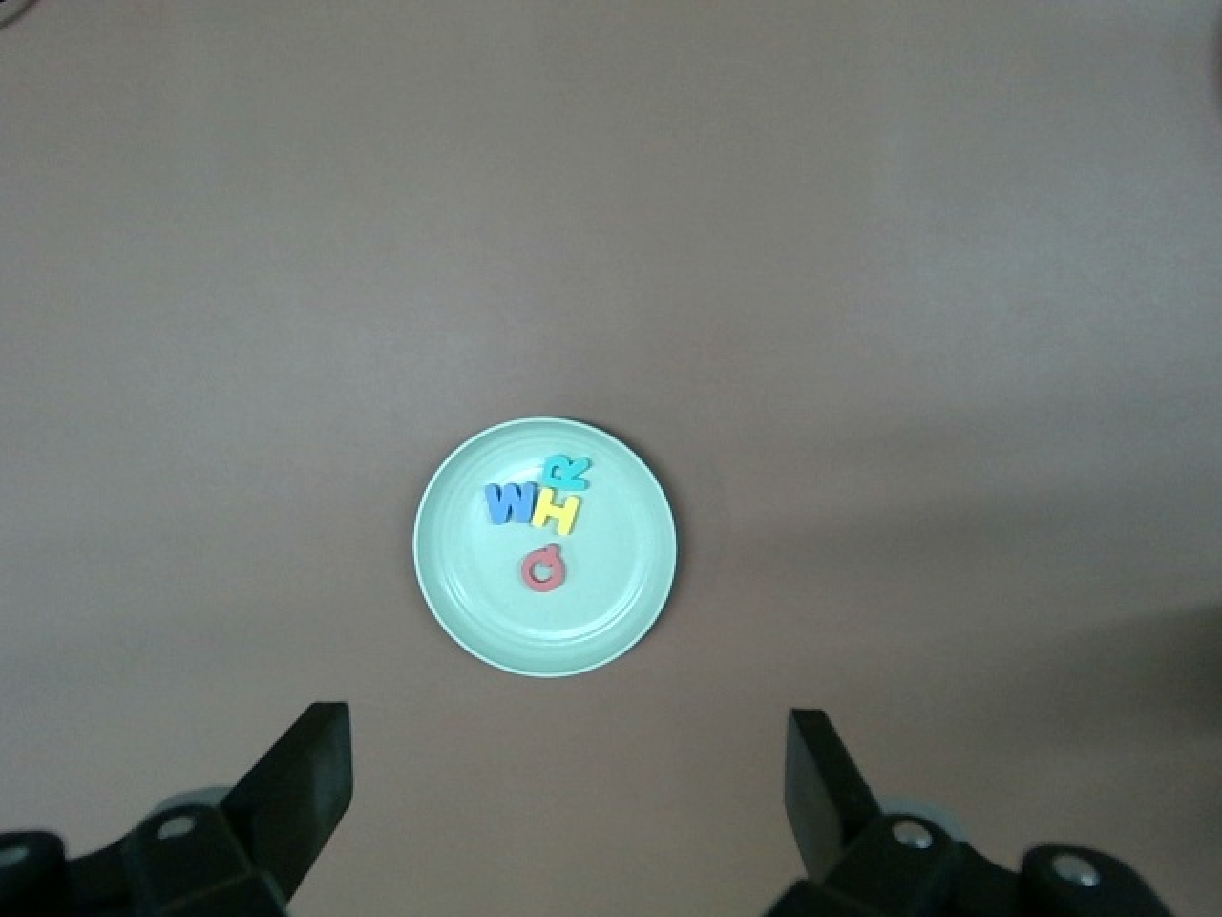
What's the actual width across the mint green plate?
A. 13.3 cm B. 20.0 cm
B
